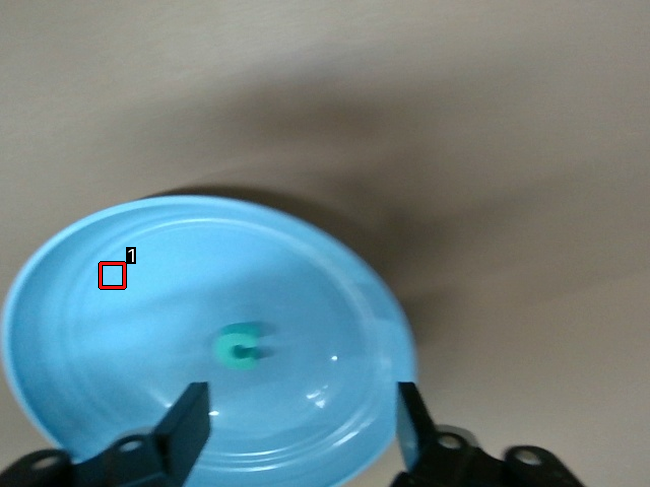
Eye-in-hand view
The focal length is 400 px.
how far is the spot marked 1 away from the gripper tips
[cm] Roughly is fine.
11
